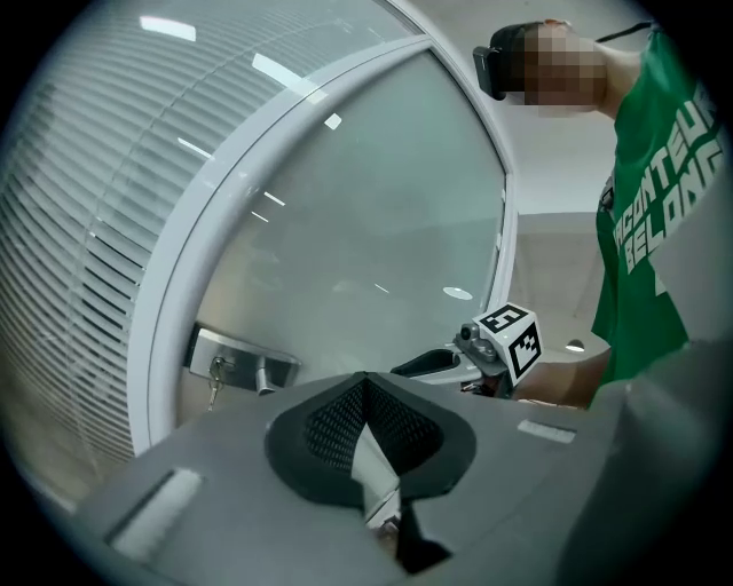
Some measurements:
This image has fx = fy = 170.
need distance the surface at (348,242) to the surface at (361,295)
10.2 centimeters
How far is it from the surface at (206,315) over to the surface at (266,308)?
8.6 centimeters
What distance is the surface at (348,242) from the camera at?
29.6 centimeters
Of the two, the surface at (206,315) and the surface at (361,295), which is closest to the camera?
The surface at (206,315)
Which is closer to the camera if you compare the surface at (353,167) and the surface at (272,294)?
The surface at (272,294)
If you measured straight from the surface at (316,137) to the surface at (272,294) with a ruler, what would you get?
27.2 centimeters
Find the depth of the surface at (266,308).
23.4 centimeters
